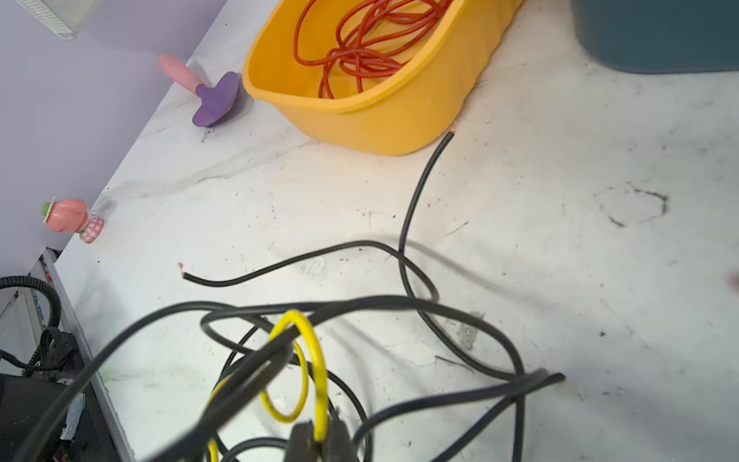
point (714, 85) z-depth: 18.4 cm
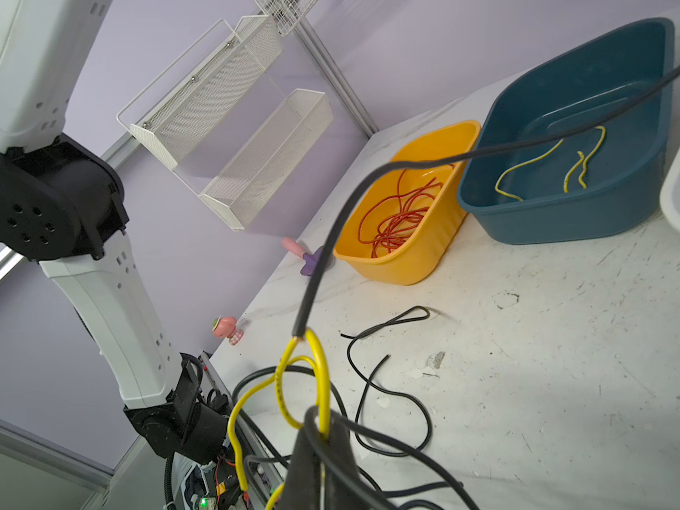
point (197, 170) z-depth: 69.7 cm
